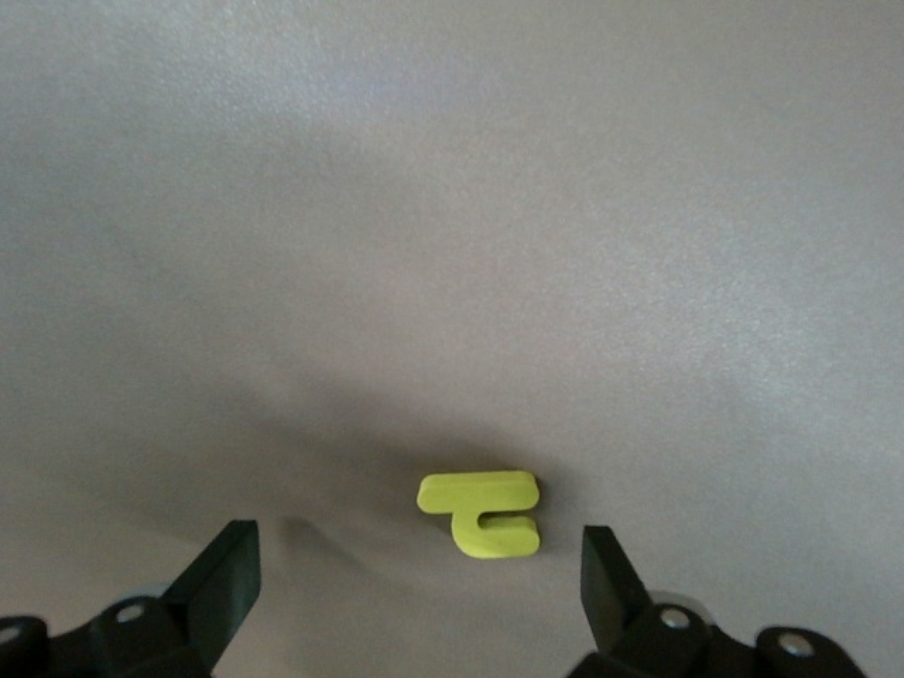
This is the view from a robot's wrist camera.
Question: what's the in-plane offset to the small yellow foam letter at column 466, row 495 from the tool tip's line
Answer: 1.3 cm to the right and 2.2 cm up in the gripper's own frame.

